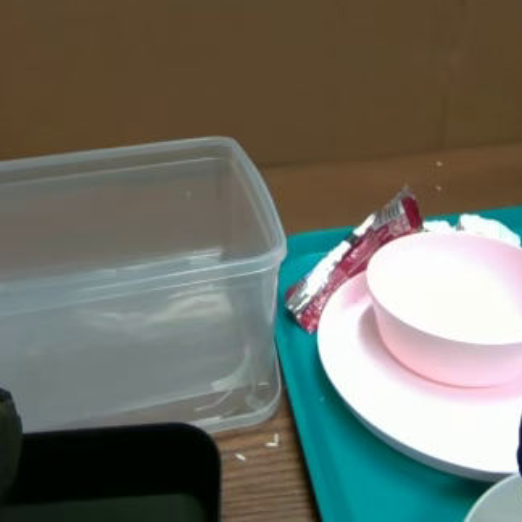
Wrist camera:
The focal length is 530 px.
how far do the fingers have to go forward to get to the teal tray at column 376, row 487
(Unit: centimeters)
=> 10.9cm
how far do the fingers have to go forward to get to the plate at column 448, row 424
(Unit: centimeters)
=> 14.0cm
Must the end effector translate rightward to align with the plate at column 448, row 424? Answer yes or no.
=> yes
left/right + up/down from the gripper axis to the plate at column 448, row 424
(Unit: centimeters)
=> 9.7cm to the right, 14.7cm down
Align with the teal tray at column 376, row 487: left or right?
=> right
